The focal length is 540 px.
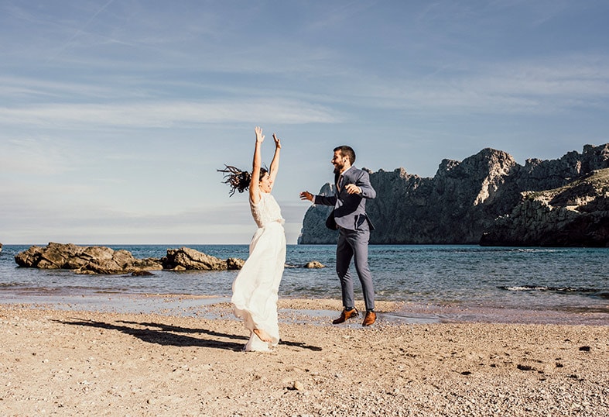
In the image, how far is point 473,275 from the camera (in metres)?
32.6

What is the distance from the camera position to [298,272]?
133ft

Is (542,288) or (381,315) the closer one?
(381,315)

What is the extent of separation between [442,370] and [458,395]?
4.21ft

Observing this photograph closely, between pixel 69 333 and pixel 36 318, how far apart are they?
322 cm

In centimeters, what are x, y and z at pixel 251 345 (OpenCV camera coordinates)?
(-78, 201, 789)

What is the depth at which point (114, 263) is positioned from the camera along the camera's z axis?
131 feet

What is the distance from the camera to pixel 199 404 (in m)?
5.21

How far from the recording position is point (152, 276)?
35531 millimetres

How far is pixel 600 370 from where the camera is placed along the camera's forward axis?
6.59 metres

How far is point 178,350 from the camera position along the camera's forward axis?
26.1 ft

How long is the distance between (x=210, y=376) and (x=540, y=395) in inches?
142

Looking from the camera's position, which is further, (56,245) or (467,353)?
(56,245)

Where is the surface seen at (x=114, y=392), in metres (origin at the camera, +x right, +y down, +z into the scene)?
(-2.00, 1.93, 5.62)

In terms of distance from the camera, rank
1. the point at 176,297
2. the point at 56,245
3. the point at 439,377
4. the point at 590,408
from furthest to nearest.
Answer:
the point at 56,245
the point at 176,297
the point at 439,377
the point at 590,408

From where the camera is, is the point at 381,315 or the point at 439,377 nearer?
the point at 439,377

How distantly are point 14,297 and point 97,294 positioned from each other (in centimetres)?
299

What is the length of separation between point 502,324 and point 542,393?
708 cm

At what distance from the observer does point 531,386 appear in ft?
18.9

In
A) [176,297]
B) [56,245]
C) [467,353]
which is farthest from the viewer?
[56,245]

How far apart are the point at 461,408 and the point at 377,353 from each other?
9.85 feet

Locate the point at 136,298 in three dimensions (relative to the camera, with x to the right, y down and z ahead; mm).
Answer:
(-6226, 3314, 19844)

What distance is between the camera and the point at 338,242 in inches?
350
